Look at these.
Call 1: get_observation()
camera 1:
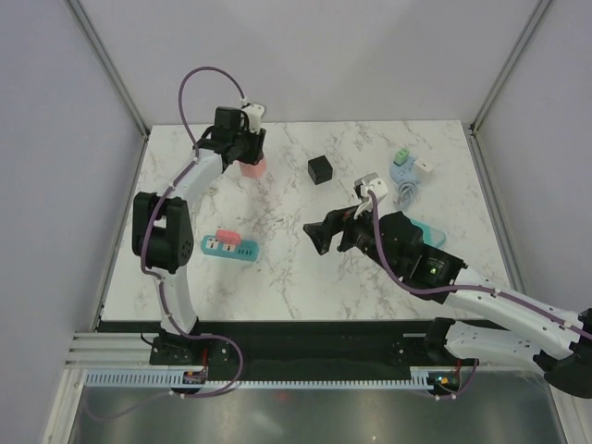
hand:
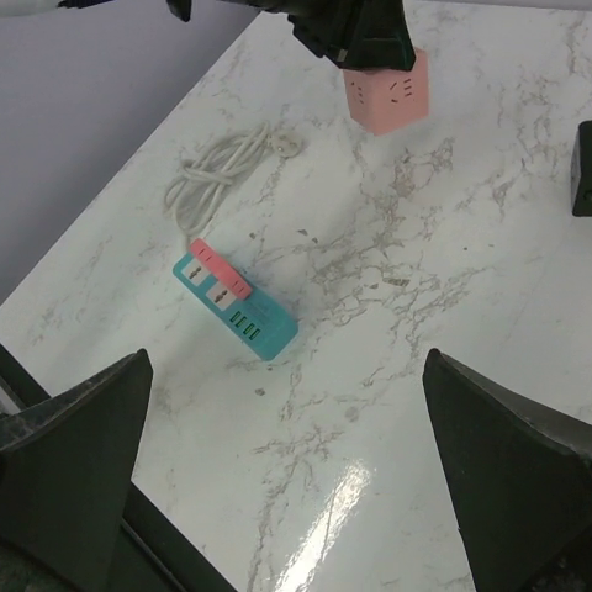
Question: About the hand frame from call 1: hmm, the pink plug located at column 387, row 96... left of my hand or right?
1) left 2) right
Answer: 2) right

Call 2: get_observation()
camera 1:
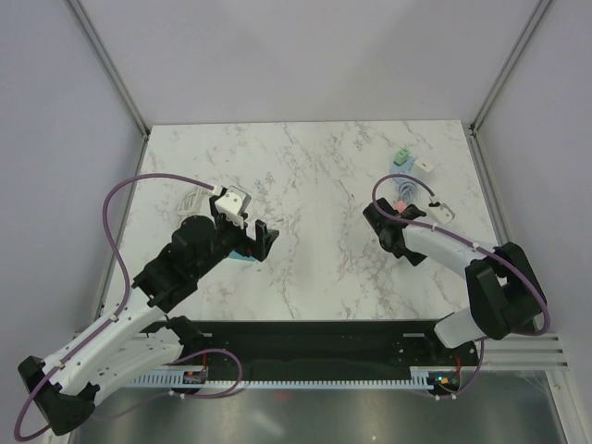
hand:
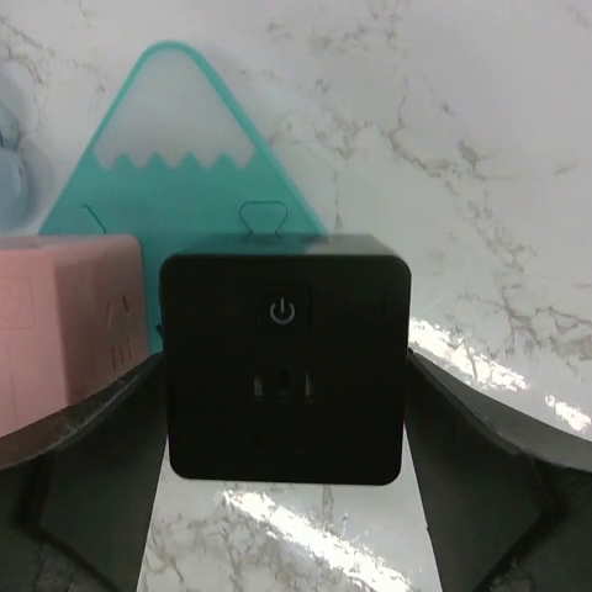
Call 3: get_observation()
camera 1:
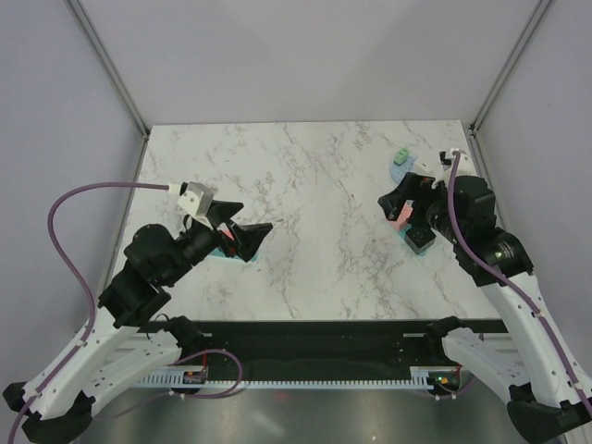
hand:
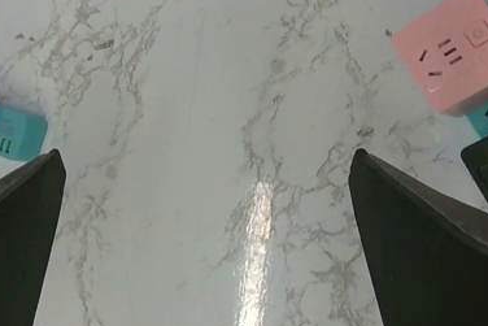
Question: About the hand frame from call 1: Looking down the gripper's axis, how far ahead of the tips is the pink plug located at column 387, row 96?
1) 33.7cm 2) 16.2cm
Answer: 1) 33.7cm

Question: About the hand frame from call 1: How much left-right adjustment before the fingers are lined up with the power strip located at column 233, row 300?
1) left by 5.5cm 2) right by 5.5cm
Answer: 1) left by 5.5cm

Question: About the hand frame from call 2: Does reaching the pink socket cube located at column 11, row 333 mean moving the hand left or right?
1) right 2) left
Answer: 2) left

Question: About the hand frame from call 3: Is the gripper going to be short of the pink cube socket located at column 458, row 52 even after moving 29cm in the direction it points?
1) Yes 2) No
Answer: 2) No

